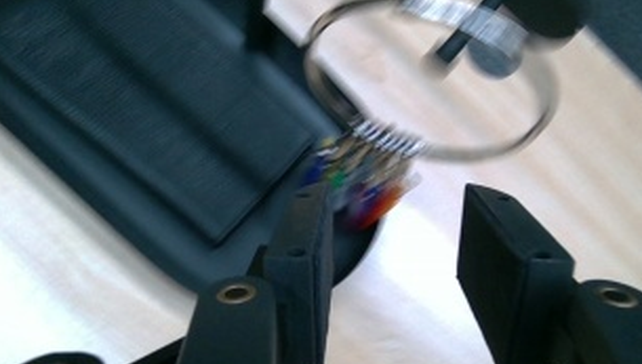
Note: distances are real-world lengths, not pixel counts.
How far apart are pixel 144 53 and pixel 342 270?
184mm

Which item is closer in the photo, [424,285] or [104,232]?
[104,232]

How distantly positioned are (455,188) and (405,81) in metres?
0.086

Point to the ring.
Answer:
(430, 70)

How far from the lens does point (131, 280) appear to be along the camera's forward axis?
0.876 feet

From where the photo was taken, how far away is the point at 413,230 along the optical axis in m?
0.309

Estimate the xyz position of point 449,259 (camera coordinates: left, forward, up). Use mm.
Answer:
(-89, 309, -54)

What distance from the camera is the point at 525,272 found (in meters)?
0.072

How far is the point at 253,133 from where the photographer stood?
0.987ft

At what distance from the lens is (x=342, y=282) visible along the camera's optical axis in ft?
0.952

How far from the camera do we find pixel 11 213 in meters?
0.264

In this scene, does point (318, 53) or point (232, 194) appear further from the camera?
point (318, 53)

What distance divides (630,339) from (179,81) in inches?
11.35

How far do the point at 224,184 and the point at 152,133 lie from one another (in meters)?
0.053

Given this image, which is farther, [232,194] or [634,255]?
[634,255]

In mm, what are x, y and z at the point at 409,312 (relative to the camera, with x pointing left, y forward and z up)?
(-59, 294, -86)

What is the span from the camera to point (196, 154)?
29.0cm

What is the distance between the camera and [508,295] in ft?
0.253

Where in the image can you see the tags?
[360,179]
